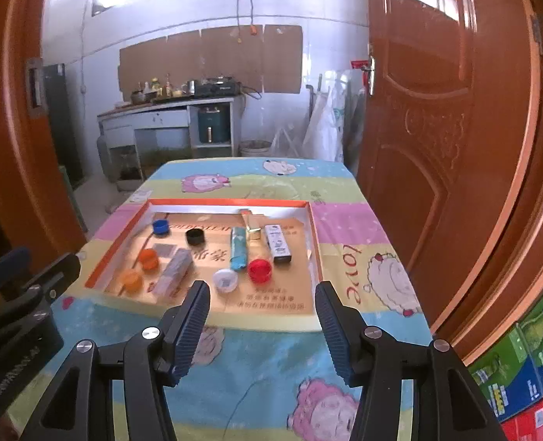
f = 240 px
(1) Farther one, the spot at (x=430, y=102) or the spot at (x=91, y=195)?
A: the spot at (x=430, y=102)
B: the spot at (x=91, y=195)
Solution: B
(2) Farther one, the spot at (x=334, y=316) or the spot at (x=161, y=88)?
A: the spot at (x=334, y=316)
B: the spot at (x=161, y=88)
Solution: B
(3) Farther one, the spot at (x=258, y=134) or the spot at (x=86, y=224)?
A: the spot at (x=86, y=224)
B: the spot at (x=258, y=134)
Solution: B
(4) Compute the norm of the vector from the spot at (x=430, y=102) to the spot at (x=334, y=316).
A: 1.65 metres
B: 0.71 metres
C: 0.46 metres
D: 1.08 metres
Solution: B
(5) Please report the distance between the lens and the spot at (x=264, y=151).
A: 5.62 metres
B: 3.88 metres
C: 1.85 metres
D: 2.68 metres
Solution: C
